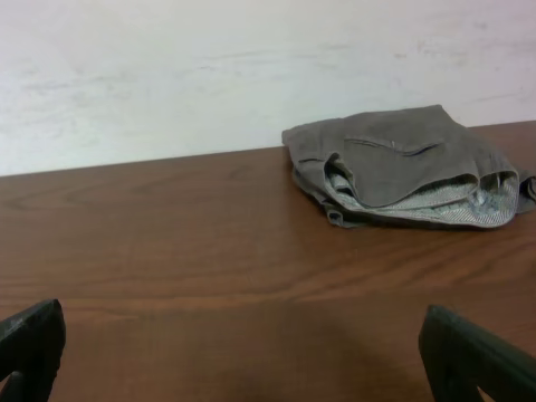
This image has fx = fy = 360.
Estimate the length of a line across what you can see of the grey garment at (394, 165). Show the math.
True size: about 22.1 cm
Edge pixels: (293, 165), (512, 167)
Size in pixels = sqrt((512 - 293)^2 + (167 - 165)^2) = 219 px
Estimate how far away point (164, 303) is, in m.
0.336
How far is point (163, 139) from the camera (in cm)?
61.1
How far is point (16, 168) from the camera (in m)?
0.627
